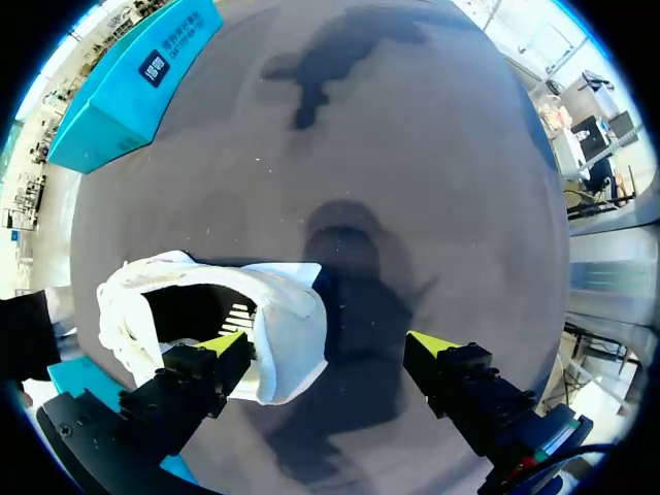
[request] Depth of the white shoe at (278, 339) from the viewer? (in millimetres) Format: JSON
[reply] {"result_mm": 88}
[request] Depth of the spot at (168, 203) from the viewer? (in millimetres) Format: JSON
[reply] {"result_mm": 205}
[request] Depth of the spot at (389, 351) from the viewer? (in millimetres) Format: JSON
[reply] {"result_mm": 187}
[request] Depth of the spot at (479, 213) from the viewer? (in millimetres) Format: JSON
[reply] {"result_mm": 189}
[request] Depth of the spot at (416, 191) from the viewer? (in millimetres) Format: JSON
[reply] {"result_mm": 194}
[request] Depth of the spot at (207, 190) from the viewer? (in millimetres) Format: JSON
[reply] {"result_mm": 203}
